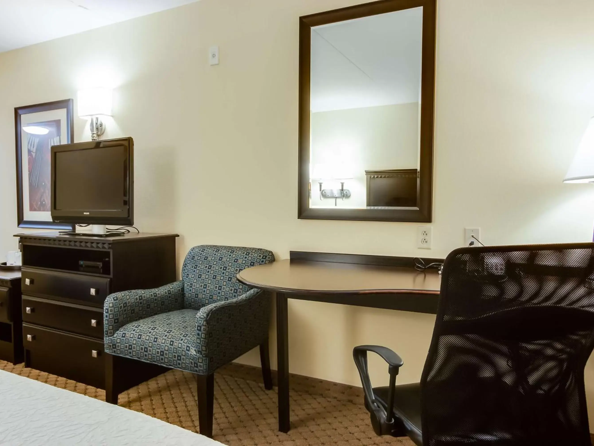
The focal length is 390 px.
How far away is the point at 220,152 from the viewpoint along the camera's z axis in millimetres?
2472

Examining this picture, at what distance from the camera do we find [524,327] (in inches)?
39.4

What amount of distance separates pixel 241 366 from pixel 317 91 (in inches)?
67.9

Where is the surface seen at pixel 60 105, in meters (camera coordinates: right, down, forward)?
(-1.86, -0.92, 3.01)

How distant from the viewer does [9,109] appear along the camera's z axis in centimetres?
329

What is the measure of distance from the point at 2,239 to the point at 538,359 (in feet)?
13.1

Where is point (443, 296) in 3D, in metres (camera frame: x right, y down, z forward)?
(0.35, 0.18, 0.96)

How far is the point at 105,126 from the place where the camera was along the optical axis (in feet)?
9.38

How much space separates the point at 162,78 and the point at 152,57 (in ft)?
0.57

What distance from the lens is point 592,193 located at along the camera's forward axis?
1747 millimetres

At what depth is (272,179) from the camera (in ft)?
7.63

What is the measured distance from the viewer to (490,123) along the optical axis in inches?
74.2

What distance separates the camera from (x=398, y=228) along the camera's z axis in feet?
6.76

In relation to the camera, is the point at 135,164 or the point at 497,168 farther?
the point at 135,164

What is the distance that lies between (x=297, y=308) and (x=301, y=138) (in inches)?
38.7

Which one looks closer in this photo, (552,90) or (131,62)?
(552,90)

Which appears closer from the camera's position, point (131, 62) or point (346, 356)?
point (346, 356)

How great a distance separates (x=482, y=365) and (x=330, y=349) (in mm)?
1261

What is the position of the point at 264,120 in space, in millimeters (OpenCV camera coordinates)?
(-198, -610, 2336)

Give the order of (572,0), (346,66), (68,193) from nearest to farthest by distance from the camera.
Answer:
(572,0) < (346,66) < (68,193)

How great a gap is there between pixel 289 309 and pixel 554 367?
1449mm

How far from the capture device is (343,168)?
7.14 ft

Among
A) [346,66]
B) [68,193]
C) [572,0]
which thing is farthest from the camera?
[68,193]
